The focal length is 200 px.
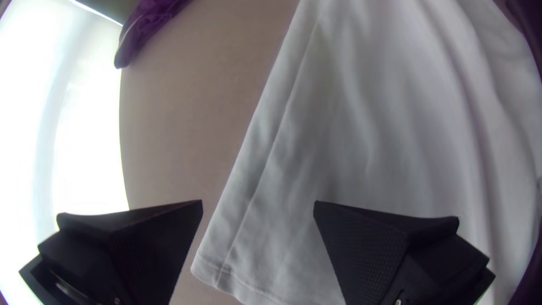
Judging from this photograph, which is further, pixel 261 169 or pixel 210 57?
pixel 210 57

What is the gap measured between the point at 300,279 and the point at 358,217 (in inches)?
3.50

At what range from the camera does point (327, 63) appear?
0.438 ft

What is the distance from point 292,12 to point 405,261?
20.9 cm

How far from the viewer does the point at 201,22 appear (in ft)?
0.707

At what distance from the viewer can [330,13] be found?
13.6 centimetres

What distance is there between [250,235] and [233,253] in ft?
0.081

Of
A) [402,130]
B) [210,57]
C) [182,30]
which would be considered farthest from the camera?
[182,30]

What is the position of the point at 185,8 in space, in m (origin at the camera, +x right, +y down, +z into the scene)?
(-0.126, -0.259, 0.250)

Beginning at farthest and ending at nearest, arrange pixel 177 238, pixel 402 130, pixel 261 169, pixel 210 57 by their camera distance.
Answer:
1. pixel 210 57
2. pixel 261 169
3. pixel 402 130
4. pixel 177 238

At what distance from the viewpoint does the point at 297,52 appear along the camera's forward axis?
0.478 feet

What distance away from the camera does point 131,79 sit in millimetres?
288

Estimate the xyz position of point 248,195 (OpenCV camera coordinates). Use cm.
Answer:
(-0.7, 3.1, 15.0)

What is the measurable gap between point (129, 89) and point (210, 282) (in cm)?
33.7

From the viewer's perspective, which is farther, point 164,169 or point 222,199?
point 164,169

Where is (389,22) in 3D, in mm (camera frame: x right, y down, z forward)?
(116, -117, 110)

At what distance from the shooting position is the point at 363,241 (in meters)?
0.060

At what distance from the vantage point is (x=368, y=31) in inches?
4.68

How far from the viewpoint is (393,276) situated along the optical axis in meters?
0.041

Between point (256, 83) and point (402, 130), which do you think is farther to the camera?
point (256, 83)

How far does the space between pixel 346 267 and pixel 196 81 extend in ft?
0.692

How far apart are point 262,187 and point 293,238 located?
0.045 metres

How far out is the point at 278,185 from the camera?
0.140m
